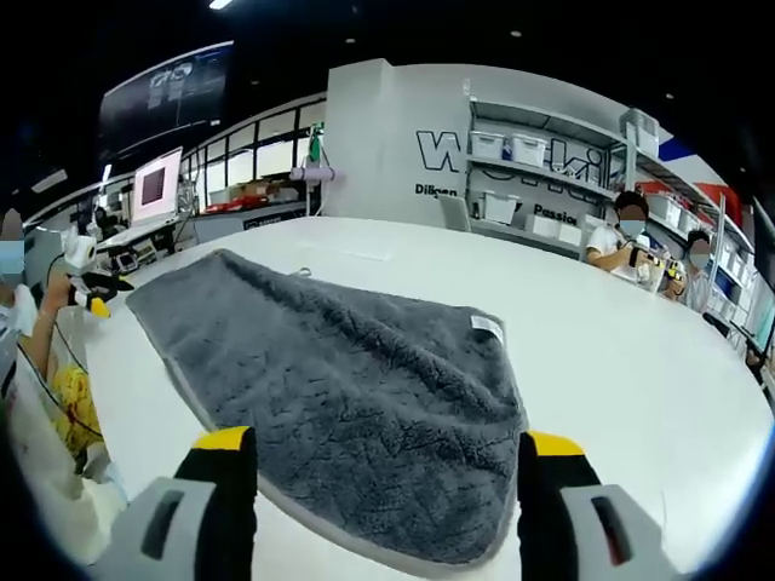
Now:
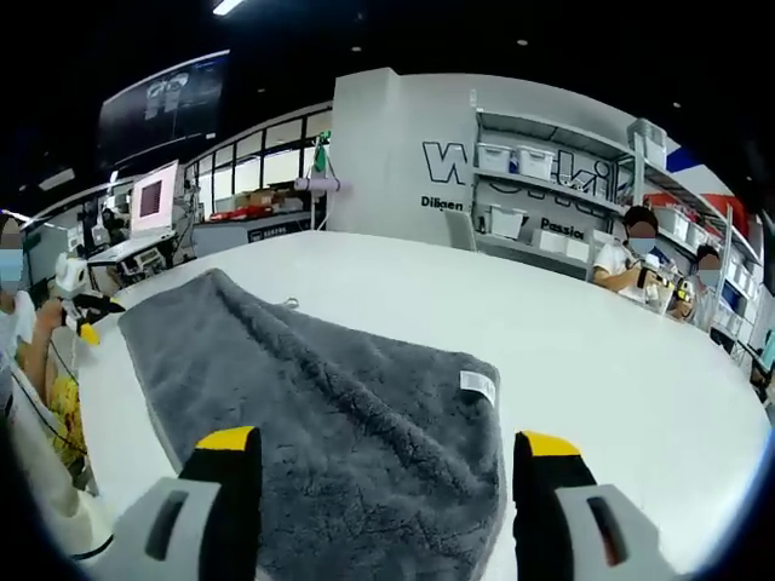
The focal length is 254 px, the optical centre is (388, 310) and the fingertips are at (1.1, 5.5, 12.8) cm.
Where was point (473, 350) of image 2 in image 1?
[478, 307]
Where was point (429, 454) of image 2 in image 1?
[453, 377]
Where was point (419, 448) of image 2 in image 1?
[444, 372]
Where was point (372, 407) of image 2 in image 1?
[397, 340]
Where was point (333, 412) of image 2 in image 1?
[359, 351]
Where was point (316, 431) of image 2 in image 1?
[344, 367]
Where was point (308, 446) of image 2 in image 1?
[338, 378]
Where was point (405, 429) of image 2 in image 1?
[429, 358]
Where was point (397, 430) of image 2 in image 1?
[421, 359]
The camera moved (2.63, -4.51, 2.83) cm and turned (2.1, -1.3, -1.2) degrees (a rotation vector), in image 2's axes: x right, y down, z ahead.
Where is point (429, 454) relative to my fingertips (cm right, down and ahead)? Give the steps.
Same point in image 1: (453, 377)
Lens distortion: too large to triangulate
Estimated depth ≈ 17.1 cm
Right of the camera ≈ 3.1 cm
Down from the camera ≈ 11.0 cm
From the fingertips = (right, down, depth) - fingertips = (3.1, 11.0, 17.1) - (1.1, 5.5, 12.8) = (2.0, 5.5, 4.3) cm
Is that point where the fingertips would close? no
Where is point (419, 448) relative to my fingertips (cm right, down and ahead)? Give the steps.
Same point in image 1: (444, 372)
Lens distortion: too large to triangulate
Estimated depth ≈ 17.5 cm
Right of the camera ≈ 2.4 cm
Down from the camera ≈ 10.6 cm
From the fingertips = (right, down, depth) - fingertips = (2.4, 10.6, 17.5) - (1.1, 5.5, 12.8) = (1.3, 5.1, 4.7) cm
Is that point where the fingertips would close? no
